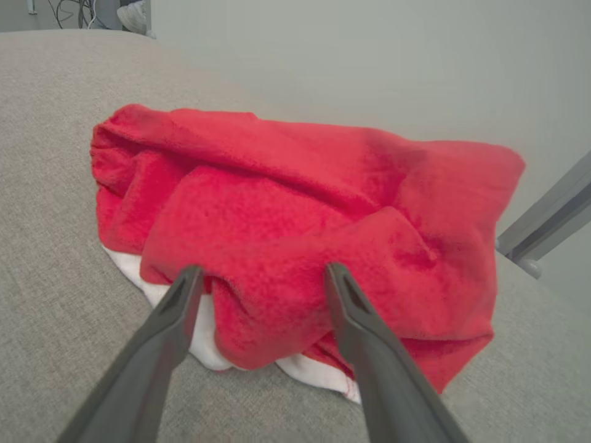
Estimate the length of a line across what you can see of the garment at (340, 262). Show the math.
Physical span ≈ 18.3 cm
Opposite edges: (97, 230), (497, 283)
Apparent span = √((497 - 97)² + (283 - 230)²) = 403 px
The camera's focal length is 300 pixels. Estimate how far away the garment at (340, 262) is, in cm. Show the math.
Depth = focal length × physical span / apparent span = 300 × 18.3 / 403 = 13.6 cm
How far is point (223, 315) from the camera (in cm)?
10.6
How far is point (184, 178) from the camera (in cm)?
14.6
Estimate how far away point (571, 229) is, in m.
0.436
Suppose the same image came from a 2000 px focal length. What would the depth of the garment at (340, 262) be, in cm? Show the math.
Depth = focal length × physical span / apparent span = 2000 × 18.3 / 403 = 90.8 cm
